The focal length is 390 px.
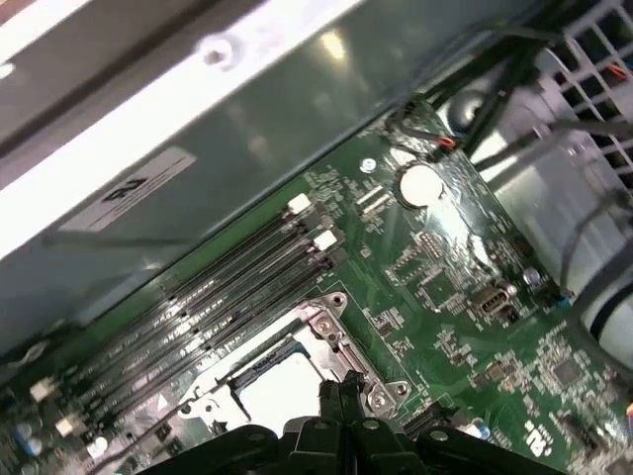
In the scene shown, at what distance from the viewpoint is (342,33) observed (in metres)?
0.09

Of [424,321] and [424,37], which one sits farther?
[424,321]

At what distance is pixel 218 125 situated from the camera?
0.09 meters

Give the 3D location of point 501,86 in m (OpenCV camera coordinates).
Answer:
(0.100, -0.084, 0.208)

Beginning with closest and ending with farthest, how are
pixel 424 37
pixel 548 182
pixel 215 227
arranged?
pixel 424 37
pixel 215 227
pixel 548 182

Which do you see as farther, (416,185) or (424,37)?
(416,185)

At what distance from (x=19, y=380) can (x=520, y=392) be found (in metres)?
0.26

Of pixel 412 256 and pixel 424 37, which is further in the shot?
pixel 412 256

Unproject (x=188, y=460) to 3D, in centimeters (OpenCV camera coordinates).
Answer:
(-3.0, 5.1, 9.1)

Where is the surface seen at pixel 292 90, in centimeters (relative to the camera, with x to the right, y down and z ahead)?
(-0.6, -3.8, 9.6)

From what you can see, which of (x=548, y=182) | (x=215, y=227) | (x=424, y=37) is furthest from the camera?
(x=548, y=182)

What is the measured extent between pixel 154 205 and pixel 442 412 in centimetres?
17.2

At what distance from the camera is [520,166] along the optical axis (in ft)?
0.71

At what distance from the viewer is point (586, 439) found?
202mm

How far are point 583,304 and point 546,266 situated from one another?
3.9 centimetres

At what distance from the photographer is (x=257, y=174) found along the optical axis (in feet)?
0.51

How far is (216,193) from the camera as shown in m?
0.14

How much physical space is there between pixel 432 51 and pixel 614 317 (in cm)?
17.1

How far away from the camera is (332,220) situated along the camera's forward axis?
20.0 cm

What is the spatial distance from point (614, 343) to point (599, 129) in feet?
0.39

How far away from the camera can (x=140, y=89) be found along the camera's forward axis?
0.05m

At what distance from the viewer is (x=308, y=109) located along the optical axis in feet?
0.39

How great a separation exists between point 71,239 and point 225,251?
0.11 meters
